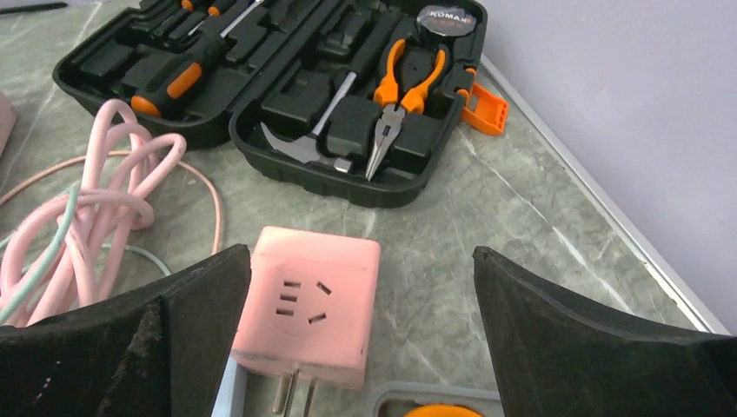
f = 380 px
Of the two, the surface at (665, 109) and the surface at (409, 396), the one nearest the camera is the surface at (409, 396).
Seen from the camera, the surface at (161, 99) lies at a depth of 10.5 in.
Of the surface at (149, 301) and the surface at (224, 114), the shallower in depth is the surface at (149, 301).
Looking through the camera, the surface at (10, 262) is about 6.9 in away.
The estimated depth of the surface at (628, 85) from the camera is 10.7 in.
